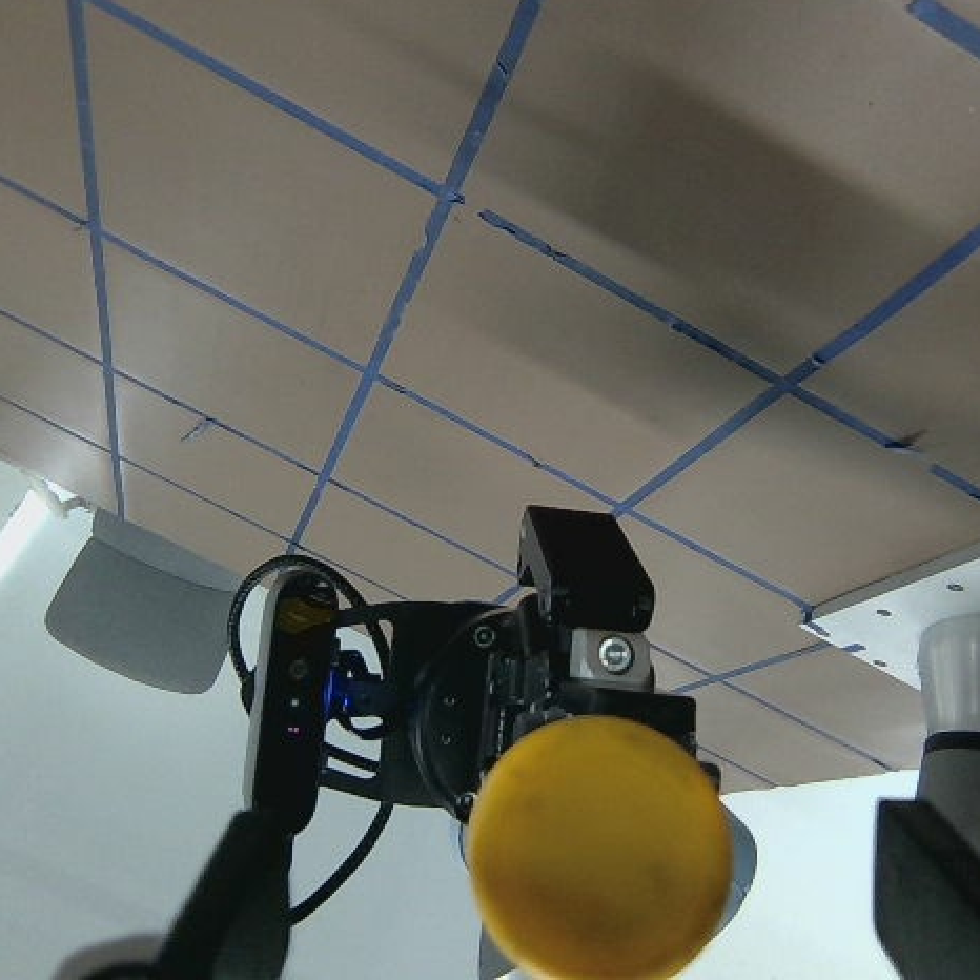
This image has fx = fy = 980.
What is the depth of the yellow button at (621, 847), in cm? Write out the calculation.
Actual size ≈ 6.6 cm
Edges: (467, 847), (730, 847)
Size in pixels = 730 - 467 = 263 px
Distance from the camera = focal length × actual size / size in pixels = 980 × 6.6 / 263 = 24.6 cm
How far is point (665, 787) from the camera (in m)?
0.244
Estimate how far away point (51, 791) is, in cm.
206.5
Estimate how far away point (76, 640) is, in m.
2.046
